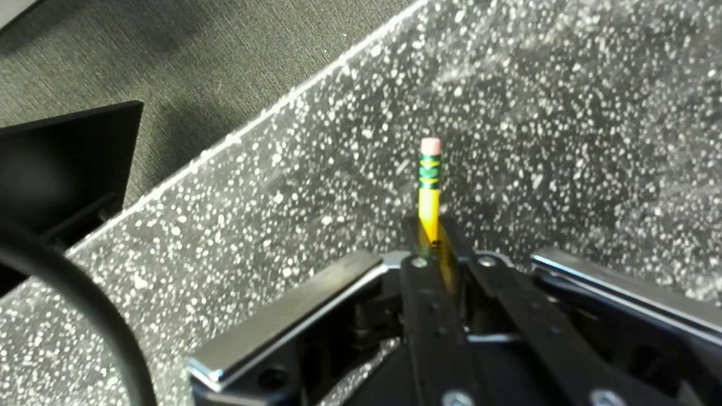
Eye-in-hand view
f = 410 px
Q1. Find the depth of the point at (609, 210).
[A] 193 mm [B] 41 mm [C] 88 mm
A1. A

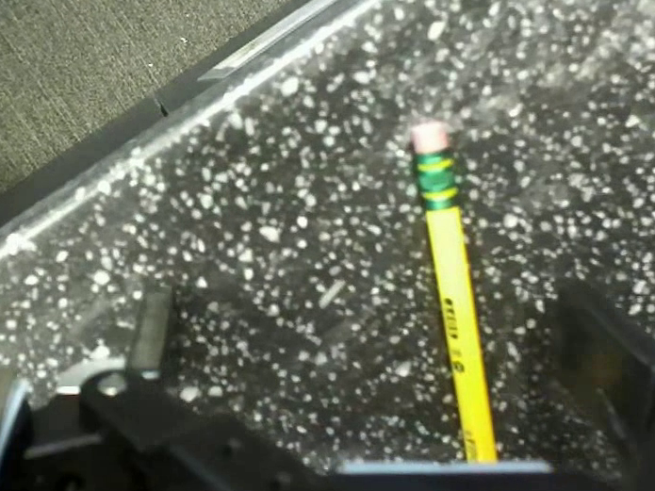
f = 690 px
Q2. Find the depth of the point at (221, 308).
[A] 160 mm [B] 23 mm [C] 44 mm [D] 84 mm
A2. A

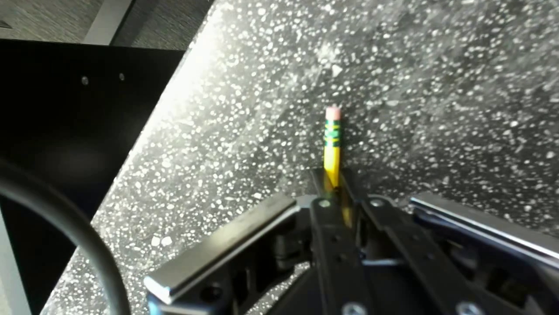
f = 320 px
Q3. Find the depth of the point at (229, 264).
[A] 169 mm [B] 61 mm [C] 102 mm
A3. C

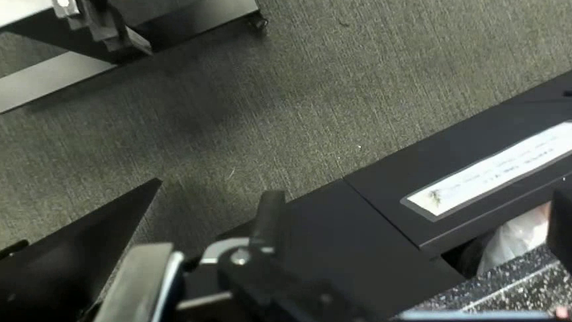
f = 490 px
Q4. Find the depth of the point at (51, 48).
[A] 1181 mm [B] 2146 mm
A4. A

